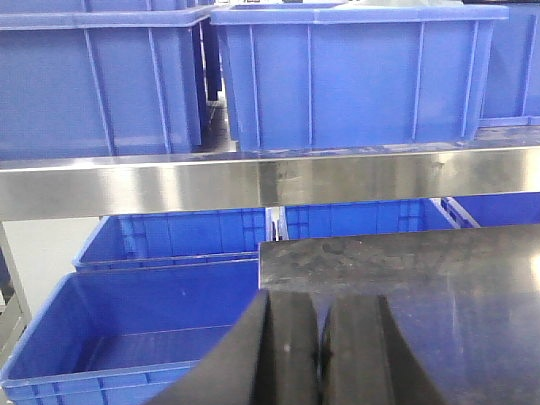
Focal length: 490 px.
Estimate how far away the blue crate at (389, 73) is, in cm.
61.5
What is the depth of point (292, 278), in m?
0.521
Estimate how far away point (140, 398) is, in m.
0.794
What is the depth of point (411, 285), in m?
0.502
